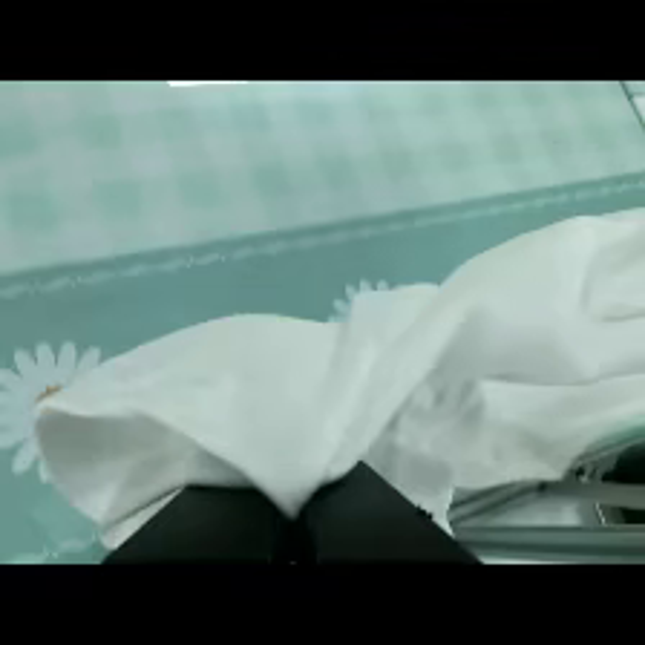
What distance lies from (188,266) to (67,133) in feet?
0.561

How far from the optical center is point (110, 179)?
25.46 inches

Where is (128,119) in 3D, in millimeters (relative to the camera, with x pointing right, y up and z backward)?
(-169, 211, -678)

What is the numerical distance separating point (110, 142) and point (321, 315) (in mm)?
261

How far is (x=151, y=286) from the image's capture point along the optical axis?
62.1 centimetres

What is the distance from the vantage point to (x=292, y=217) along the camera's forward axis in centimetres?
70.0

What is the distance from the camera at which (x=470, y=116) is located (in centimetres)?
83.7

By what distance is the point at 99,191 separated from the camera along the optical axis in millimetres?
639

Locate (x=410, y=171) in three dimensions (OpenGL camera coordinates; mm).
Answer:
(124, 182, -775)

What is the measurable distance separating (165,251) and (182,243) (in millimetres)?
19

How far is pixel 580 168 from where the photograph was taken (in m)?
0.870

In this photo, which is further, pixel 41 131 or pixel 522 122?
pixel 522 122

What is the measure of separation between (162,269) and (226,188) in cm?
11.4

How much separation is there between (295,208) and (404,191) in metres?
0.136

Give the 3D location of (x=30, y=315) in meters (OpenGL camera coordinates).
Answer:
(-0.224, 0.015, -0.575)

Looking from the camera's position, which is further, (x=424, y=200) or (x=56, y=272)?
(x=424, y=200)

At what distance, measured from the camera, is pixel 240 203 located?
68.5 centimetres

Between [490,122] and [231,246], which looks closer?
[231,246]

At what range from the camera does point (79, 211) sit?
2.047 feet

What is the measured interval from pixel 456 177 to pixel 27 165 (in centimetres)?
46.0

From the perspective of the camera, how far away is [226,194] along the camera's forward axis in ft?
2.242
